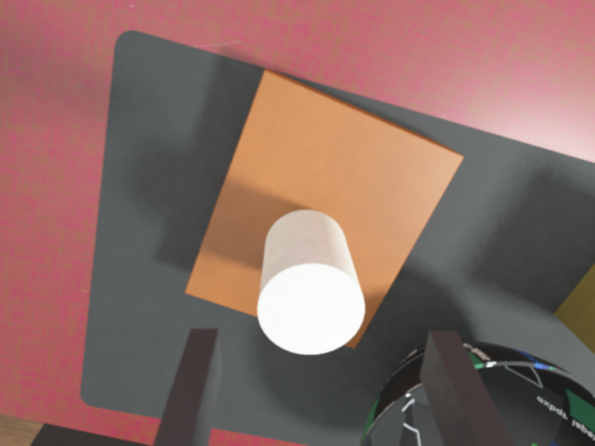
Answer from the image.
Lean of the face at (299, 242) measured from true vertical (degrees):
0 deg
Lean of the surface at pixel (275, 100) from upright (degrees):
90 deg
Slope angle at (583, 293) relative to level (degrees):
90 deg
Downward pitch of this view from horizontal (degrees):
68 deg
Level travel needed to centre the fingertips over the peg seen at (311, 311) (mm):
18 millimeters
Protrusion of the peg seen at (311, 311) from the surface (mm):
60 millimeters
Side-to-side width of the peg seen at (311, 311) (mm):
44 millimeters
